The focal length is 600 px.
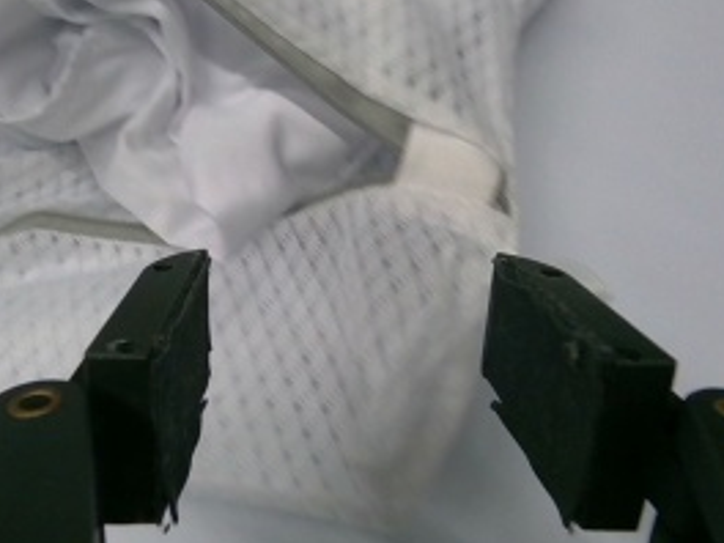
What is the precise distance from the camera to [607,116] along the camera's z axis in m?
0.220

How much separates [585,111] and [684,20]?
0.073 meters

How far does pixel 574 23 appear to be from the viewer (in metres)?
0.251

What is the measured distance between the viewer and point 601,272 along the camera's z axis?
0.182 meters

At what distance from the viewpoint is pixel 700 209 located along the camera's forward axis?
7.76 inches

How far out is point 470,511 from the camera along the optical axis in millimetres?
142

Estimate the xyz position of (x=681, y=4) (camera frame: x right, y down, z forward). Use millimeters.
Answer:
(131, -111, 259)

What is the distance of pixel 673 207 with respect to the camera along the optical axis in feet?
0.647

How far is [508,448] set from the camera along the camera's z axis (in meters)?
0.151

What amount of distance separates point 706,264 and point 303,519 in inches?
5.38

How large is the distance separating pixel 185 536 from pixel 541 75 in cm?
19.8

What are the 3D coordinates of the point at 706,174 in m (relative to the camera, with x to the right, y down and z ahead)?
(0.110, -0.032, 0.205)

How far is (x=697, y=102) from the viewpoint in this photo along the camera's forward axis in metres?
0.225

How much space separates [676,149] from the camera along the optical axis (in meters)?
0.212

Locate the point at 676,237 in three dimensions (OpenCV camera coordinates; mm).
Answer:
(93, -10, 191)
